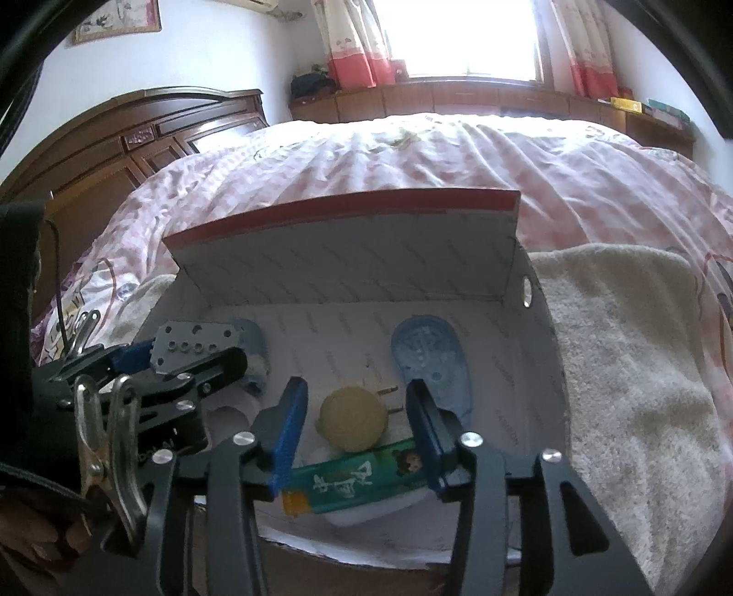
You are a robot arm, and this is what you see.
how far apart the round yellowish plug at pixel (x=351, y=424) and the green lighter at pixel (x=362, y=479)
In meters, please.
about 0.025 m
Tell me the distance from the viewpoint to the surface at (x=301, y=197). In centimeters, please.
about 34.4 cm
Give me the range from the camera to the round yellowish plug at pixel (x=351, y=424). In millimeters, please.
about 117 mm
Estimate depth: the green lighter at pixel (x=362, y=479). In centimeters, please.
about 10.2 cm
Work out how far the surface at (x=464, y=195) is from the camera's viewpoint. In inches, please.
about 5.0 in
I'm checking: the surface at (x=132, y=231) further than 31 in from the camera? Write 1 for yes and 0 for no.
0
